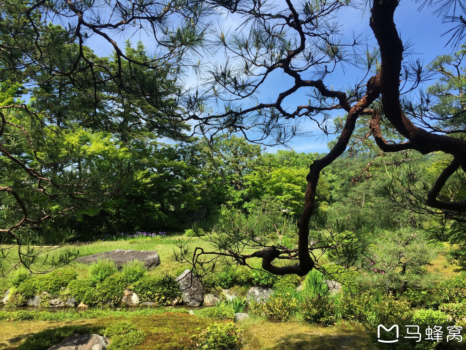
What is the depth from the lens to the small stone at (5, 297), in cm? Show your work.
Edges: (9, 289), (2, 303)
Real size parallel to the image plane ≈ 37.6 cm
Size in pixels = sqrt((9 - 2)^2 + (303 - 289)^2) = 16 px
Focal length ≈ 270 px
Depth = focal length * real size / size in pixels = 270 * 37.6 / 16 = 634.5 cm
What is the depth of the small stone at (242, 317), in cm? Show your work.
Edges: (234, 316), (248, 316)
Real size parallel to the image plane ≈ 30.1 cm
Size in pixels = 248 - 234 = 14 px
Depth = focal length * real size / size in pixels = 270 * 30.1 / 14 = 580.5 cm
